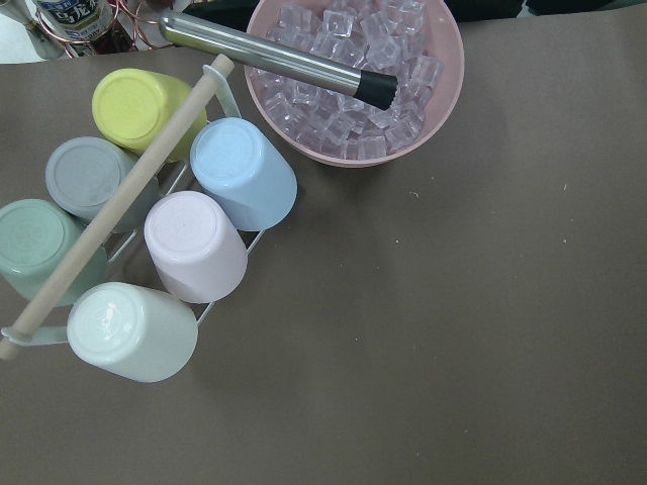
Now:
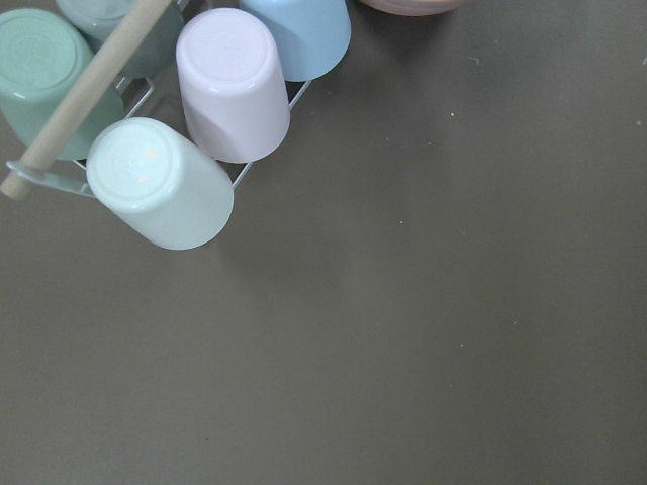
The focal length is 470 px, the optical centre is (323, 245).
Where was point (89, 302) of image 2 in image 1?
[74, 425]
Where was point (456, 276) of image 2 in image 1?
[411, 387]
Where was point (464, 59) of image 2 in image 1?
[405, 193]
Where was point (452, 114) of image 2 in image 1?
[397, 240]
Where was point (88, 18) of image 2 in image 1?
[75, 206]
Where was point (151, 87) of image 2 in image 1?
[133, 232]
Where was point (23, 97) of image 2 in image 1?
[19, 272]
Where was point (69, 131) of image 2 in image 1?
[54, 300]
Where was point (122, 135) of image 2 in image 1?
[98, 299]
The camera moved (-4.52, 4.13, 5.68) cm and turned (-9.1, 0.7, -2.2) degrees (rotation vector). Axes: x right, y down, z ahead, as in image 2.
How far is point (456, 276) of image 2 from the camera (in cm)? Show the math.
Match in image 1: (411, 387)
Lens distortion: small
Corrected for the turn = (411, 387) rotated by (9.1, -0.7, 2.2) degrees = (398, 311)
Shift in x = 398 - 456 = -58 px
Pixels from centre = 398 - 323 = 75 px
Depth = (focal length * move right - pixels from centre * move ahead) / shift = (470 * (-4.52) - 75 * 5.68) / (-58) = (-2124.4 - 426) / (-58) = -2550.4 / (-58) = 44.0 cm
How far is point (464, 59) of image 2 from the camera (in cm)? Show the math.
Match in image 1: (405, 193)
Lens distortion: small
Corrected for the turn = (405, 193) rotated by (9.1, -0.7, 2.2) degrees = (405, 119)
Shift in y = 119 - 59 = 60 px
Pixels from centre = 119 - 245 = -126 px
Depth = (focal length * move down - pixels from centre * move ahead) / shift = (470 * 4.13 - (-126) * 5.68) / 60 = (1941.1 - (-715.68)) / 60 = 2656.78 / 60 = 44.3 cm
